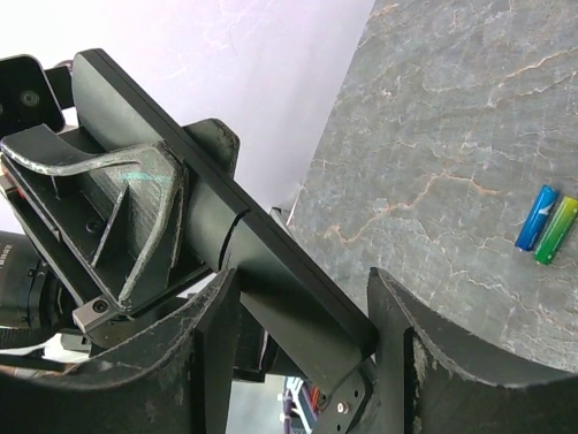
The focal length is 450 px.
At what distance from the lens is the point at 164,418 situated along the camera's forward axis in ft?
0.23

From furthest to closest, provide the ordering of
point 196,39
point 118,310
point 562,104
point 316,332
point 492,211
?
point 196,39 > point 492,211 > point 562,104 > point 118,310 > point 316,332

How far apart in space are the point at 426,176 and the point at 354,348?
30.3 cm

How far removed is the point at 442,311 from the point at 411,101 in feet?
0.72

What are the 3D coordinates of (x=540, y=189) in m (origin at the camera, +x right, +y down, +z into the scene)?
(0.165, -0.018, 0.287)

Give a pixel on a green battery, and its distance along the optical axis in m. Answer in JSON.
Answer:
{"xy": [556, 229], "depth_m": 0.260}

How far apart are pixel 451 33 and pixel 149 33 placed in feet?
1.25

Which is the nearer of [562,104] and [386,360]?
[386,360]

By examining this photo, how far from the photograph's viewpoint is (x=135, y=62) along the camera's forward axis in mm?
600

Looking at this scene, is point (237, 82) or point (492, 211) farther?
point (237, 82)

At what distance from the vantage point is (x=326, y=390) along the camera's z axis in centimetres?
14.3

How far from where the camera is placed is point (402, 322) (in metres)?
0.10

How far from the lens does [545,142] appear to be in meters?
0.29

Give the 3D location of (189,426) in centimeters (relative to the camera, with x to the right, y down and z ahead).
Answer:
(-1.8, 3.9, 8.4)

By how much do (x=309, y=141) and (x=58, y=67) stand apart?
47.8 cm

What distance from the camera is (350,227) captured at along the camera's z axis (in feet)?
1.65

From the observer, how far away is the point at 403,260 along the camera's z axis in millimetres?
402

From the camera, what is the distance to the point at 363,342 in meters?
0.12
